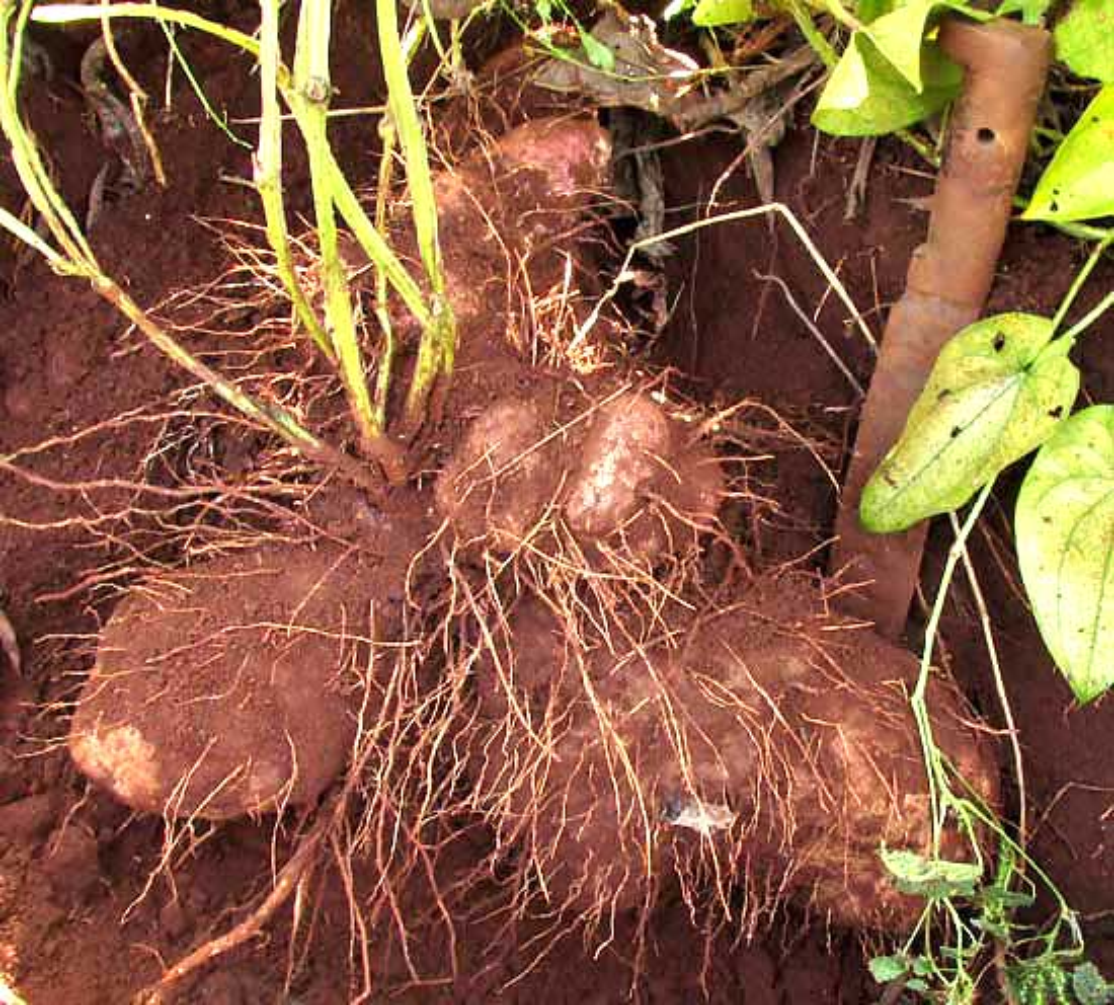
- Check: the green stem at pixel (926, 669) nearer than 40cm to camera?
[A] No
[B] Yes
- A
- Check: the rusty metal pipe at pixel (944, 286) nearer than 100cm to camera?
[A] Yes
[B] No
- A
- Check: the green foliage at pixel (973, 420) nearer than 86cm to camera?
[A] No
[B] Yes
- B
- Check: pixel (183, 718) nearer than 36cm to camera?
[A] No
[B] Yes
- A
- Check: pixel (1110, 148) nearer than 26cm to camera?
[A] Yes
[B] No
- B
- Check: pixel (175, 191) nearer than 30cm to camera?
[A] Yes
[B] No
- B
